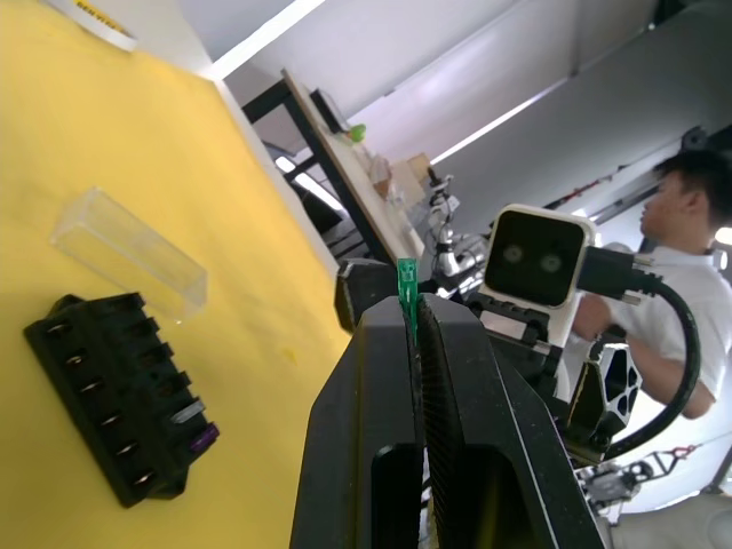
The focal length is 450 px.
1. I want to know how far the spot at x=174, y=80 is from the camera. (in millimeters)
around 497 mm
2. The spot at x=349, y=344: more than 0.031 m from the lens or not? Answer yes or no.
yes
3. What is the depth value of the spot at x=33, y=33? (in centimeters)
around 30.6 cm
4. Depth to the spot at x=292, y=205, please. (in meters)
around 0.638 m
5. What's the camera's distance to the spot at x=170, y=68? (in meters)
around 0.507 m
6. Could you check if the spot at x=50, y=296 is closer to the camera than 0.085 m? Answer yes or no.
no
